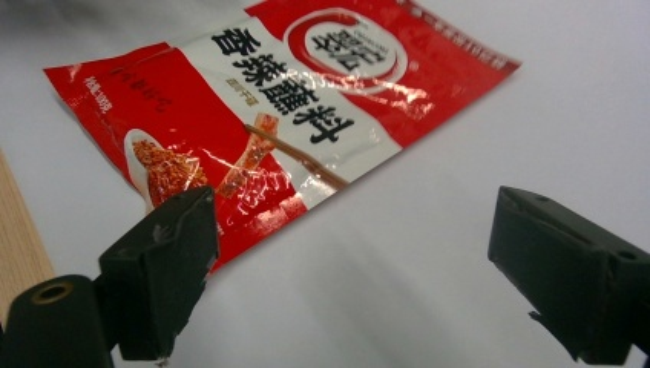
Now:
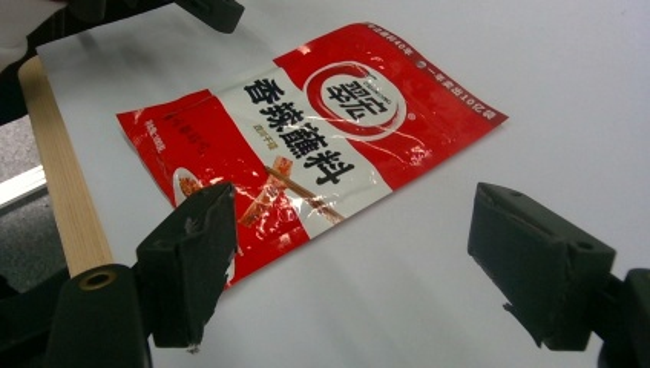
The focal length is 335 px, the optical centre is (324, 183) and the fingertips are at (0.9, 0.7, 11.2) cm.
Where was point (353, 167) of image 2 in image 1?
[352, 123]
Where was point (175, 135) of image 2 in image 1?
[125, 92]
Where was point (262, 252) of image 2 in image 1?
[249, 229]
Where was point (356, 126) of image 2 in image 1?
[350, 78]
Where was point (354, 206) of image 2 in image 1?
[359, 168]
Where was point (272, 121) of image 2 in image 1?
[248, 75]
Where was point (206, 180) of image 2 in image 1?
[169, 142]
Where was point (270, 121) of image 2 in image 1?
[246, 75]
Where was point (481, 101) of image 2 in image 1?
[488, 48]
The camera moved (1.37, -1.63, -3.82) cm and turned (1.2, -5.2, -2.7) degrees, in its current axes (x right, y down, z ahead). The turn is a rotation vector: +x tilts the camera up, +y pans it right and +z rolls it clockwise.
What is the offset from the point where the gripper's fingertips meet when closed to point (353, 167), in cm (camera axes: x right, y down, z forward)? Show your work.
Same point in image 1: (352, 123)
Lens distortion: small
Without the rotation = (352, 123) rotated by (-1.2, 5.2, 2.7) degrees = (385, 132)
Disparity in y = 132 - 167 = -35 px
Pixels from centre = 132 - 183 = -51 px
Depth = (focal length * move down - pixels from centre * move ahead) / disparity = (335 * (-1.63) - (-51) * (-3.82)) / (-35) = (-546.05 - 194.82) / (-35) = -740.87 / (-35) = 21.2 cm
Right of the camera = (x - centre x) * depth / focal length = (353 - 324) * 21.2 / 335 = 1.8 cm
Down from the camera = (y - centre y) * depth / focal length = (167 - 183) * 21.2 / 335 = -1.0 cm
From the fingertips = (right, down, depth) - fingertips = (1.8, -1.0, 21.2) - (0.9, 0.7, 11.2) = (0.9, -1.7, 10.0) cm
Would the fingertips close on that exact spot? no
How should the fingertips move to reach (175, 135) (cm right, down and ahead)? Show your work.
Same point in image 1: (125, 92)
Lens distortion: small
Without the rotation = (125, 92) rotated by (-1.2, 5.2, 2.7) degrees = (169, 95)
Disparity in y = 95 - 135 = -40 px
Pixels from centre = 95 - 183 = -88 px
Depth = (focal length * move down - pixels from centre * move ahead) / disparity = (335 * (-1.63) - (-88) * (-3.82)) / (-40) = (-546.05 - 336.16) / (-40) = -882.21 / (-40) = 22.1 cm
Right of the camera = (x - centre x) * depth / focal length = (175 - 324) * 22.1 / 335 = -9.8 cm
Down from the camera = (y - centre y) * depth / focal length = (135 - 183) * 22.1 / 335 = -3.2 cm
From the fingertips = (right, down, depth) - fingertips = (-9.8, -3.2, 22.1) - (0.9, 0.7, 11.2) = (-10.7, -3.9, 10.9) cm
Would the fingertips close on that exact spot? no
